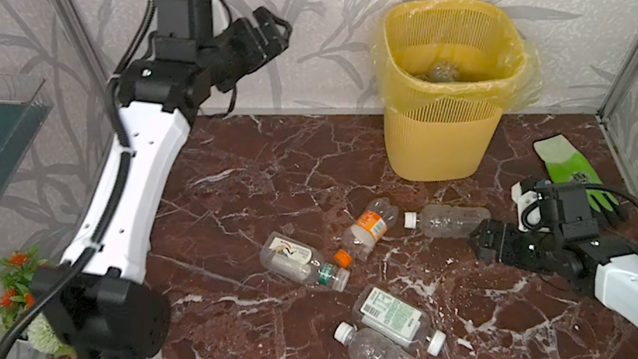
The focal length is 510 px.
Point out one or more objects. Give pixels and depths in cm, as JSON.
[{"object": "clear bottle white cap", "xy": [444, 72], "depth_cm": 107.2}, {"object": "yellow bin liner bag", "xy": [462, 46], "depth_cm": 109.8}, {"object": "yellow ribbed plastic bin", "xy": [450, 66], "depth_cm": 108.0}]
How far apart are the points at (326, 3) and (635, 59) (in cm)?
69.2
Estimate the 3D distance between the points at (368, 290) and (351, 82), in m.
0.52
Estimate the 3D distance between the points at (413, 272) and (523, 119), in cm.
51.0
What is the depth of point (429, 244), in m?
1.02
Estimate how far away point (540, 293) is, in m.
0.95
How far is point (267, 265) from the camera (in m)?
0.96
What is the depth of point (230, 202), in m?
1.08
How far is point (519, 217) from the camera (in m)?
0.81
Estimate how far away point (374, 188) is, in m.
1.10
